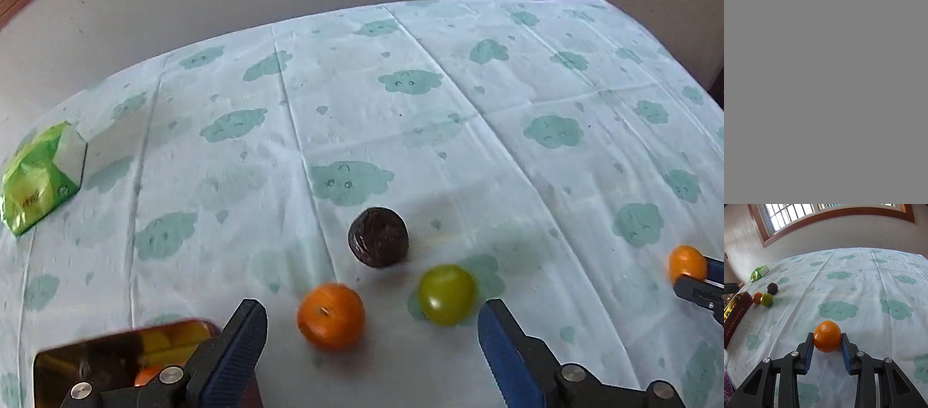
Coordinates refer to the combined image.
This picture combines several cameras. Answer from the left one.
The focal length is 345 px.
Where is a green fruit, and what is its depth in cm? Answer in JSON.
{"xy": [447, 294], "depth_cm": 18.7}
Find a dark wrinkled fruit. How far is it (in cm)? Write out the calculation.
Location: (379, 238)
Opposite edges: (368, 208), (388, 266)
Size in the image = √((388 - 368)² + (266 - 208)²) = 61 px
True size ≈ 3.9 cm
Distance = focal length × true size / size in the image = 345 × 3.9 / 61 = 22.1 cm
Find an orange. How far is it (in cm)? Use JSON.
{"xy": [330, 316], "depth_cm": 18.3}
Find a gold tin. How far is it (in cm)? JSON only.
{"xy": [97, 371], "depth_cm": 15.9}
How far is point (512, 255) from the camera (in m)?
0.229
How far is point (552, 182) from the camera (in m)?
0.263
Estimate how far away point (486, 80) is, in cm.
34.0
